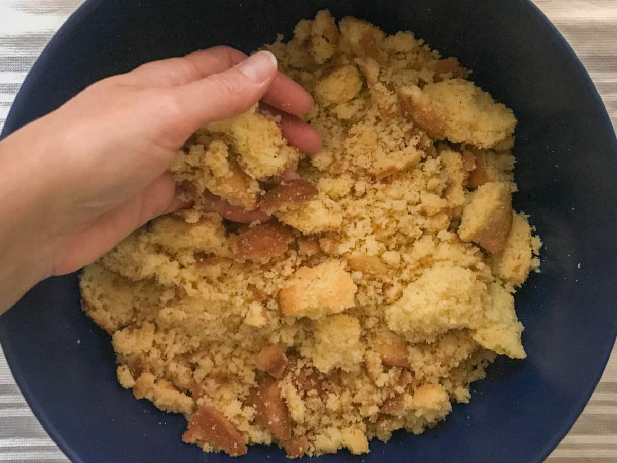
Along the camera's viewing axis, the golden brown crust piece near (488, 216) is 45cm out.
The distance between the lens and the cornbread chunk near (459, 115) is 46cm.
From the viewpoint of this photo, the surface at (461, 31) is 46cm away.
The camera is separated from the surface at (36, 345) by 44cm.
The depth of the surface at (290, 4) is 47cm.
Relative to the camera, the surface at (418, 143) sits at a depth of 47cm.
